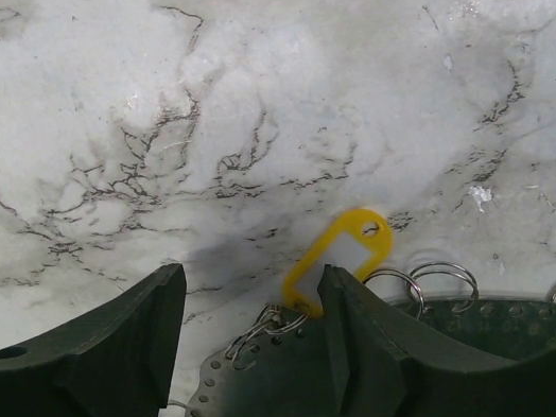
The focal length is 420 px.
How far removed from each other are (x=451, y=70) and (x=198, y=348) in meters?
0.139

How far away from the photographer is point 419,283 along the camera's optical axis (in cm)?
14.9

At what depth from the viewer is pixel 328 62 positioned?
0.440 feet

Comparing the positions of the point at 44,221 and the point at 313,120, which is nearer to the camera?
the point at 313,120

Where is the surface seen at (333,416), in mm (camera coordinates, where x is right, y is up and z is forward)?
(23, -86, 170)

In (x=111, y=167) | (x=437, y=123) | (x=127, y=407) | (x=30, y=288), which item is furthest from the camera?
(x=30, y=288)

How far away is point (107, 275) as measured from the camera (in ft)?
0.549

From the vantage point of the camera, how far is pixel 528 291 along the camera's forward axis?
14.4cm

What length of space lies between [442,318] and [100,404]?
11.8cm

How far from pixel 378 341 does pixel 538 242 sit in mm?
89

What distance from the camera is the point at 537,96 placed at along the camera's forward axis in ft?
0.419

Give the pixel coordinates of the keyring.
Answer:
(266, 330)

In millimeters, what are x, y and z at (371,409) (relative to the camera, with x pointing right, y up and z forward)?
(20, -43, 88)

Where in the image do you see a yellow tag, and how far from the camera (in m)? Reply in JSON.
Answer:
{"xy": [342, 259], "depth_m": 0.151}

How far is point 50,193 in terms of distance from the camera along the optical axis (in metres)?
0.161

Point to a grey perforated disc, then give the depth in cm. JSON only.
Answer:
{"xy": [268, 398], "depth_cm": 17.2}

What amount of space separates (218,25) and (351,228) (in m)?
0.081

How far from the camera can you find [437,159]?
137 millimetres

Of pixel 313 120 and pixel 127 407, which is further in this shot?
pixel 313 120

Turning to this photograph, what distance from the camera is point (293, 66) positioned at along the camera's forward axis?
0.446 ft
